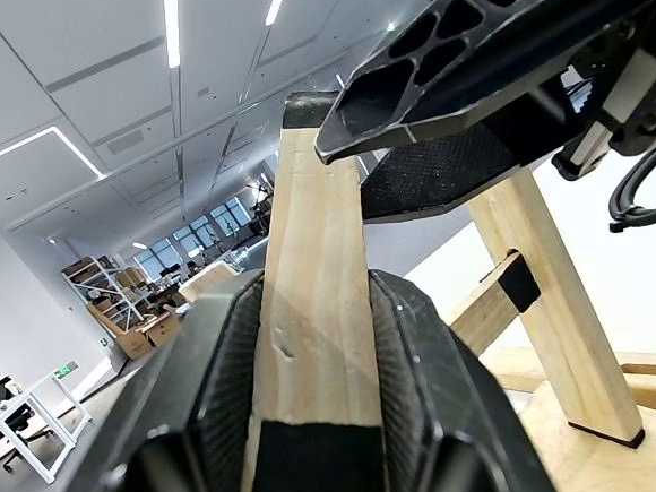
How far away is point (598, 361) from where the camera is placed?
0.19 meters

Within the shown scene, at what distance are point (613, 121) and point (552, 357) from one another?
0.519 feet

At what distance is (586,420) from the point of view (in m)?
0.20

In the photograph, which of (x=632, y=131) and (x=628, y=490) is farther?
(x=628, y=490)

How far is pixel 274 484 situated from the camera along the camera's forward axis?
61mm

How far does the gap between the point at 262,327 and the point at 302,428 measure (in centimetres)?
2.3

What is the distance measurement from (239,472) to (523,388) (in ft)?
0.91

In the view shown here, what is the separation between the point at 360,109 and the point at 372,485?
8.9 cm

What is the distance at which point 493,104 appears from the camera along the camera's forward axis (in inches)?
3.01

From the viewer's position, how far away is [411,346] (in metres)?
0.06

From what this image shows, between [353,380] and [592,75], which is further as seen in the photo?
[592,75]

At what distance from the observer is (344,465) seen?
62 millimetres

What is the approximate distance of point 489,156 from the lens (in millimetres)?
121

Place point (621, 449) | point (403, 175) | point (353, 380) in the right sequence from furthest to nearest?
point (621, 449) > point (403, 175) > point (353, 380)

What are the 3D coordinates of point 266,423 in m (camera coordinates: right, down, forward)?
(-0.012, 0.035, 0.066)

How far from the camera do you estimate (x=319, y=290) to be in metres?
0.08

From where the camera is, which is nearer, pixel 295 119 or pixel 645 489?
pixel 295 119

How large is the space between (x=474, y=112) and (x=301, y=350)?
64 millimetres

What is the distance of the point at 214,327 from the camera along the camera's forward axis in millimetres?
62

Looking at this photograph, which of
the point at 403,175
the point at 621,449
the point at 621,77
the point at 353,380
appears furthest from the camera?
the point at 621,449

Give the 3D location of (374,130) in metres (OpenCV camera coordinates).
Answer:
(0.012, -0.030, 0.091)

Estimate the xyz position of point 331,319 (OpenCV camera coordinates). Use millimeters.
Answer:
(1, 17, 79)

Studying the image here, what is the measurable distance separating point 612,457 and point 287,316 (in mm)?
223
